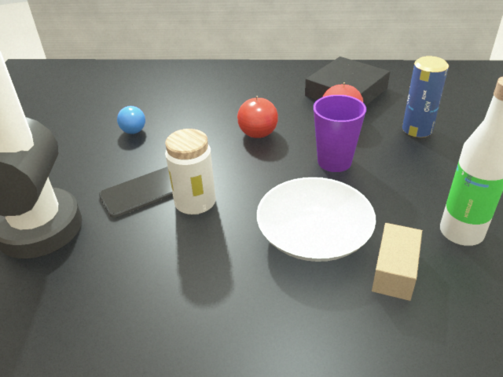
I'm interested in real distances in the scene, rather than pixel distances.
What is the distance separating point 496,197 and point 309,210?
0.25 m

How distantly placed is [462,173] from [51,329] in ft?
1.77

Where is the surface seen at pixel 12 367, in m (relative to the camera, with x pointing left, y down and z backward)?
(0.269, 0.202, -0.552)

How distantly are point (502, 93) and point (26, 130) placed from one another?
0.57 metres

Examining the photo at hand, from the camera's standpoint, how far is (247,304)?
60.7 cm

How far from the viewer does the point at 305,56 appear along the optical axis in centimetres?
132.3

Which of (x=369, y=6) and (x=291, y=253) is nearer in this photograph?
(x=291, y=253)

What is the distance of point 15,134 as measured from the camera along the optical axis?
594mm

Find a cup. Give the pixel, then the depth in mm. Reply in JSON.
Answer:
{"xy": [336, 133], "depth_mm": 743}

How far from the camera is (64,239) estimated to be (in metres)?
0.69

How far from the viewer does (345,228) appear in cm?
69.7

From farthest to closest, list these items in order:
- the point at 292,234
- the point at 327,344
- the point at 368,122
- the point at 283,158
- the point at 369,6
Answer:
the point at 369,6 > the point at 368,122 > the point at 283,158 > the point at 292,234 > the point at 327,344

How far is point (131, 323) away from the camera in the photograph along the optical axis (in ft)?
1.94

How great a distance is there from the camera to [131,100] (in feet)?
3.31

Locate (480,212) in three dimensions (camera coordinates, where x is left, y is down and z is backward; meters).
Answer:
(-0.295, 0.031, -0.629)

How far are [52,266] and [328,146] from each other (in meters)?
0.44

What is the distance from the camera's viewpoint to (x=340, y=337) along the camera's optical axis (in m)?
0.57

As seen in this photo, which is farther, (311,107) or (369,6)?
(369,6)

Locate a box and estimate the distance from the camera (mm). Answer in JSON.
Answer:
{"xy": [352, 76], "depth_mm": 972}
